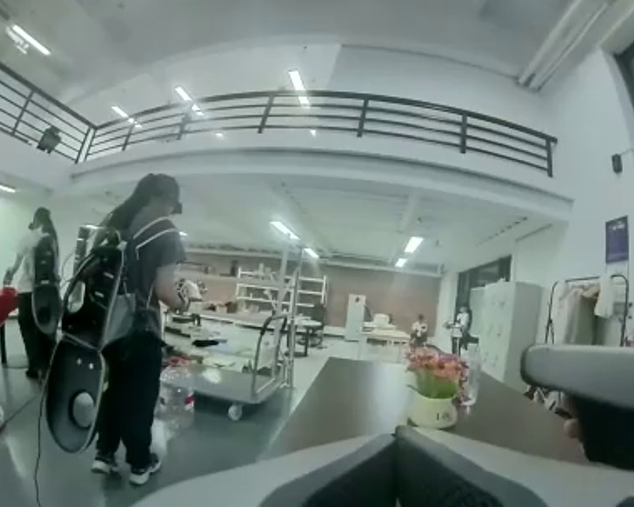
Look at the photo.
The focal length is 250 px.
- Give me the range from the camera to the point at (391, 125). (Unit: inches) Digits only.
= 114.5
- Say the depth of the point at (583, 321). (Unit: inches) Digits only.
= 50.3
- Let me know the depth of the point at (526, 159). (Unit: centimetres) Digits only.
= 249.6
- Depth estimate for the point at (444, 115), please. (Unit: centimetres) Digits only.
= 280.3
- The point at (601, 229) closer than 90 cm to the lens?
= no
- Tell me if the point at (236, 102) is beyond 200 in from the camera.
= no
